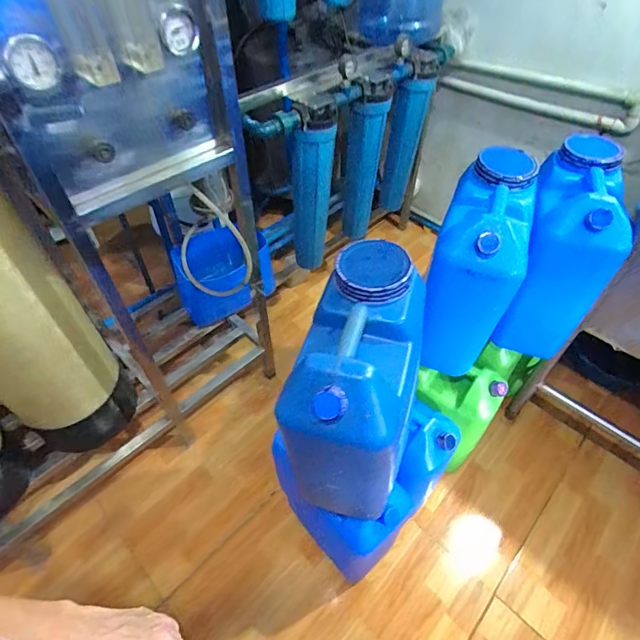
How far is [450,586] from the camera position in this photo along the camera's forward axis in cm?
113.0

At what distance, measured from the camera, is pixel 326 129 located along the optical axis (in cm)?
111.9

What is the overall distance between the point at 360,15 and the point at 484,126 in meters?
0.666

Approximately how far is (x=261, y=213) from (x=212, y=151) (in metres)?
1.445

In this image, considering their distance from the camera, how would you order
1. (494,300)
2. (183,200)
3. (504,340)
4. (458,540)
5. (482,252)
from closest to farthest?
(482,252), (494,300), (504,340), (458,540), (183,200)

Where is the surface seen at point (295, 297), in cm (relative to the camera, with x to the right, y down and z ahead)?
(-11.1, -9.9, 182.5)

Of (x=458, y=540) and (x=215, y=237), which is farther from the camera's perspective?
(x=215, y=237)

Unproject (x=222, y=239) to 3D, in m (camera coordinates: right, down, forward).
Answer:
(-0.349, -0.286, 1.458)

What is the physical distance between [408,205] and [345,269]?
1.737 meters

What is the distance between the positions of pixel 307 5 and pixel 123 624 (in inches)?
73.33

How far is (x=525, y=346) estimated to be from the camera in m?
1.043

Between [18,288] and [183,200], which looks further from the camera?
[183,200]

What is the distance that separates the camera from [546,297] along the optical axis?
92.4 centimetres

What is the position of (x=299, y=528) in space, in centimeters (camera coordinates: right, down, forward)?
(-6.2, 62.6, 122.6)

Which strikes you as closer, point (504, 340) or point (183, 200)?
point (504, 340)

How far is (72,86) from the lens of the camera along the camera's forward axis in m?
0.634

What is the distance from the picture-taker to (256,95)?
1.081m

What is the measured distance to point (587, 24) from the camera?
143.6 cm

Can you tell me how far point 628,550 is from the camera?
119.7 cm

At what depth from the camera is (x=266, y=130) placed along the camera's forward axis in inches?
43.02

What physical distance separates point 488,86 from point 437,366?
1.258 m

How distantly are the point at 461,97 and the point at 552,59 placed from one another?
340 mm

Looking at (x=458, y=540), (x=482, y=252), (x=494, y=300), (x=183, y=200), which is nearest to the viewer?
(x=482, y=252)
